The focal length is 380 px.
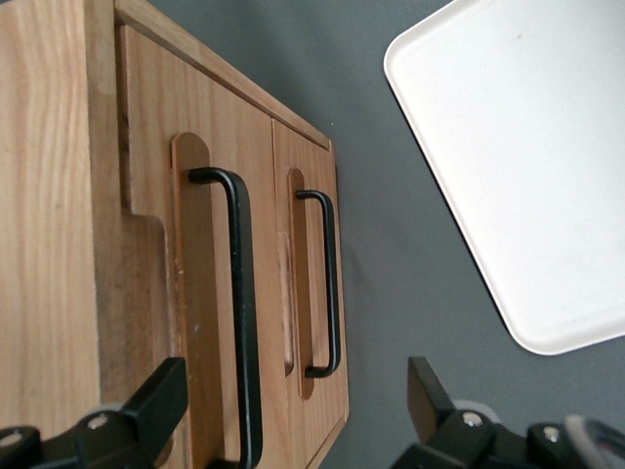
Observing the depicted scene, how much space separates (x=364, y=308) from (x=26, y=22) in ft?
1.292

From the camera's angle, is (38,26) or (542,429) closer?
(542,429)

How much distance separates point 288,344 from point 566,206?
0.311 m

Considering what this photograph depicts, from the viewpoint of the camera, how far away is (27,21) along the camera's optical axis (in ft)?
0.546

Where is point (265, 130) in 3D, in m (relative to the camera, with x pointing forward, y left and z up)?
(0.309, 0.043, 0.086)

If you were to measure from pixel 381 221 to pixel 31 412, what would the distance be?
0.363m

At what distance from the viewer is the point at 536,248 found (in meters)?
0.391

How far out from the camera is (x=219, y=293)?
8.67 inches

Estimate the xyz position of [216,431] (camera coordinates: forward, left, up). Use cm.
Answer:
(20.4, 5.5, -10.7)

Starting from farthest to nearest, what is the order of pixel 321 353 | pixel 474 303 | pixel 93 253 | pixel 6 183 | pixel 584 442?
pixel 474 303, pixel 321 353, pixel 6 183, pixel 93 253, pixel 584 442

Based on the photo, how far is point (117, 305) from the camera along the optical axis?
161mm

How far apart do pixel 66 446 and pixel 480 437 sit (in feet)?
0.334

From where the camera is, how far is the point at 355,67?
0.459 metres

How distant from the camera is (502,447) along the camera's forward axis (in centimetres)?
9.0

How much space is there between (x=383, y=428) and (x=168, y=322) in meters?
0.360

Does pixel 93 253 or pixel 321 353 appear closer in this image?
pixel 93 253

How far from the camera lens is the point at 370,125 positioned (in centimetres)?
45.4

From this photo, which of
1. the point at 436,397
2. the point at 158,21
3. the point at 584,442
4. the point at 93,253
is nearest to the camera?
the point at 584,442

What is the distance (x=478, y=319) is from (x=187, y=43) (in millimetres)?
380

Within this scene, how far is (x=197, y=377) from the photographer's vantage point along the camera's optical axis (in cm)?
19.6

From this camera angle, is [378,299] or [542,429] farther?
[378,299]

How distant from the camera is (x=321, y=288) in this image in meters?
0.381

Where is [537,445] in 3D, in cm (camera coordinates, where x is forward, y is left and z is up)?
(8.7, -5.2, -4.9)
